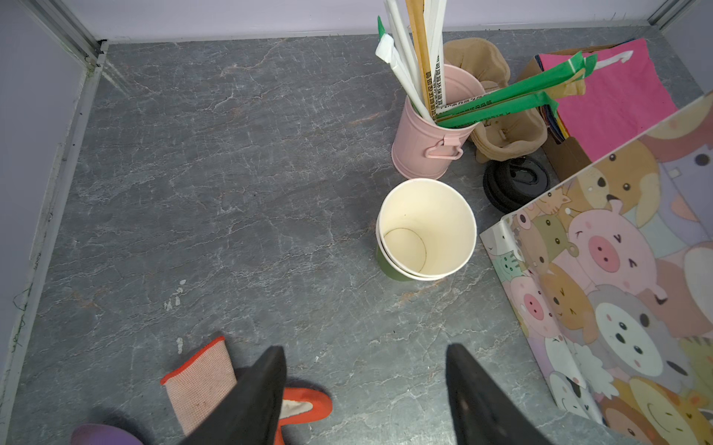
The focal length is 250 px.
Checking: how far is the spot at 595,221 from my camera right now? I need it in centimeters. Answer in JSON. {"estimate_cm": 19.4}
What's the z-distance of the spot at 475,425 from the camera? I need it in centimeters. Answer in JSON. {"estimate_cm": 7.3}
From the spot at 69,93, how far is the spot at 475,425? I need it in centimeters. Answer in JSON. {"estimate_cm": 67.2}
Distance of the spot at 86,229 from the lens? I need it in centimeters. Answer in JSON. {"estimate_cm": 33.0}
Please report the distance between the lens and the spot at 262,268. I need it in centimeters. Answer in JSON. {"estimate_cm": 32.7}
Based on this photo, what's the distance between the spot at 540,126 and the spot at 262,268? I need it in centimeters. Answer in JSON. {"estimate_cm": 43.0}
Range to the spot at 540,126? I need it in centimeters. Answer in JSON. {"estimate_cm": 35.9}
